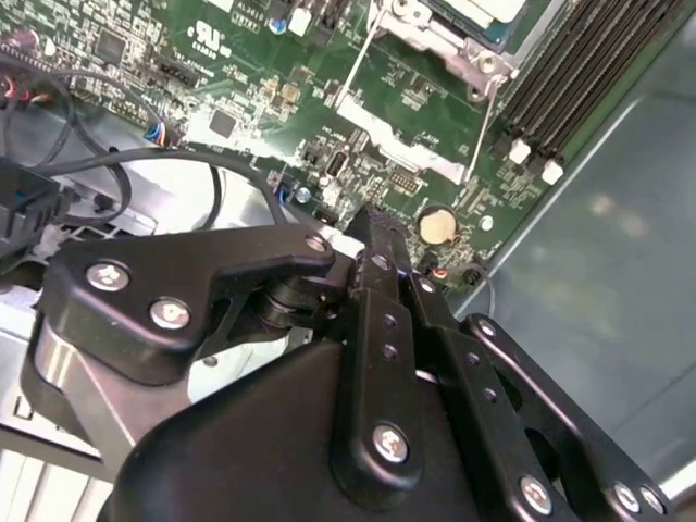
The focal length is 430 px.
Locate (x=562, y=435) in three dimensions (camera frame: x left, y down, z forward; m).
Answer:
(-0.048, 0.039, 0.095)

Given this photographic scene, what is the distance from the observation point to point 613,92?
0.203 metres

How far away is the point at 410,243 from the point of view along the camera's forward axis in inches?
9.59

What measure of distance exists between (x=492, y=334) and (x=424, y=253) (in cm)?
13.1

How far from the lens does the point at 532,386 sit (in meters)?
0.103

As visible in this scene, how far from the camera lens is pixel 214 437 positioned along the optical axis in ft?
0.188

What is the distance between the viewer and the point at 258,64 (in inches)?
7.86

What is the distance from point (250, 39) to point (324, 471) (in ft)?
0.626

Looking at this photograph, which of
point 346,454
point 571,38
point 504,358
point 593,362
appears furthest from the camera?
point 571,38

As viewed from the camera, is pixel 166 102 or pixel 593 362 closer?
pixel 593 362

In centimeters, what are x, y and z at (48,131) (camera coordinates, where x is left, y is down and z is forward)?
(15.4, -6.6, 22.1)

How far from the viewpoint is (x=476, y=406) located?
3.11 inches

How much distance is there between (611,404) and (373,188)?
0.142 m

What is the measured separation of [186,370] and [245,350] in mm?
108

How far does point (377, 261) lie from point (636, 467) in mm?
76

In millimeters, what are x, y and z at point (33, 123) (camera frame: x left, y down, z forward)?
(162, -70, 221)

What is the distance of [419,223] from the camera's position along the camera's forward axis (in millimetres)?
233

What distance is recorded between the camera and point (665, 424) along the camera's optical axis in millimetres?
124

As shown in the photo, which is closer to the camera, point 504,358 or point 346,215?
point 504,358

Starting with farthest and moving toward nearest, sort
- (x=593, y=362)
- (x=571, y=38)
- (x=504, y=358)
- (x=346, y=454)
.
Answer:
(x=571, y=38) → (x=593, y=362) → (x=504, y=358) → (x=346, y=454)

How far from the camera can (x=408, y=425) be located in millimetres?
67

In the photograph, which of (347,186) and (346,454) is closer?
(346,454)
